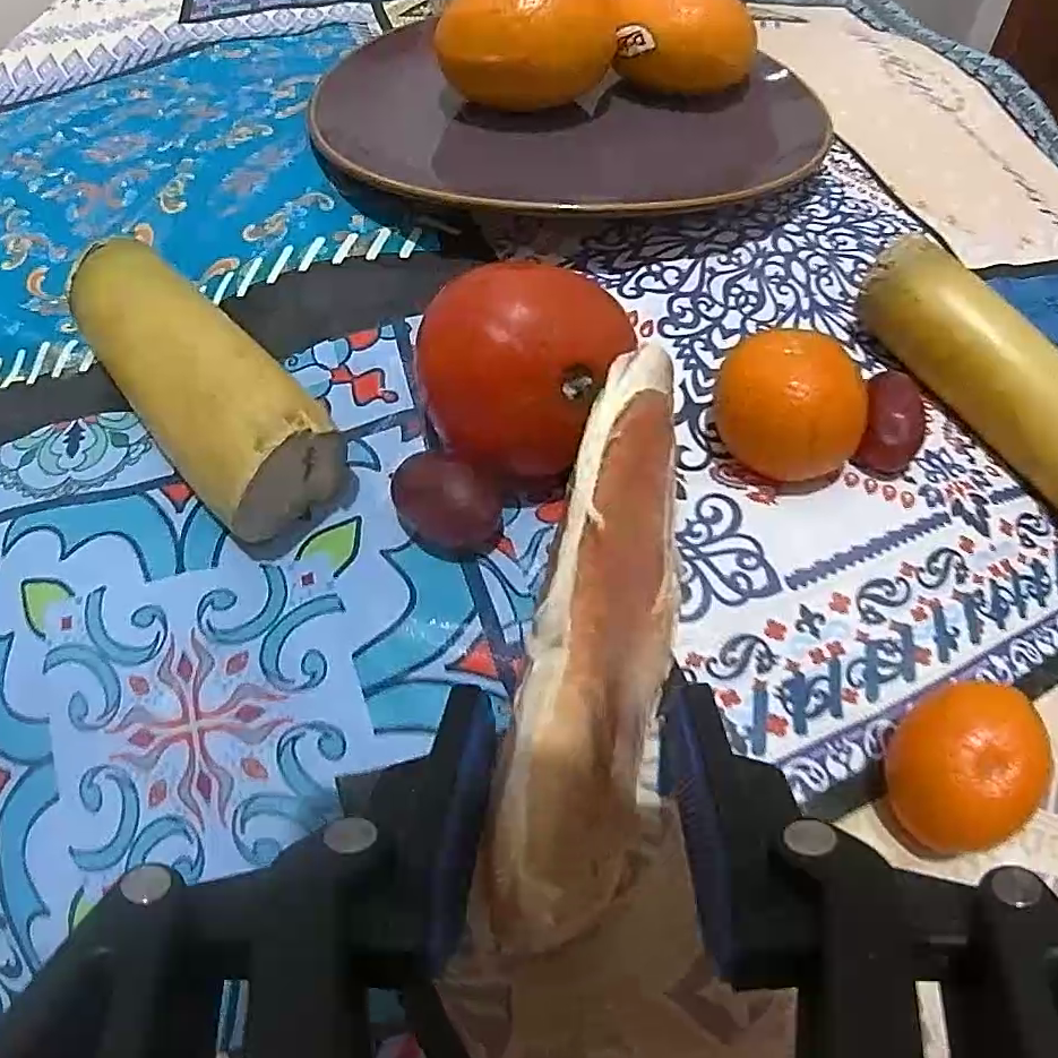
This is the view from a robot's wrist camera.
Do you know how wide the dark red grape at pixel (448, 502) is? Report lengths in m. 0.027
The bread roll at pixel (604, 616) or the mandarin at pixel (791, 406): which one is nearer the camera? bread roll
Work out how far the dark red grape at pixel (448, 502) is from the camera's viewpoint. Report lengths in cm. 14.2
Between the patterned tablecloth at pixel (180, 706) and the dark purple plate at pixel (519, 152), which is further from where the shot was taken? dark purple plate
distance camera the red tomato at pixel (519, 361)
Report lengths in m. 0.133
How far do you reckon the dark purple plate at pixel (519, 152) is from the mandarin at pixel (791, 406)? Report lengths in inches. 5.6
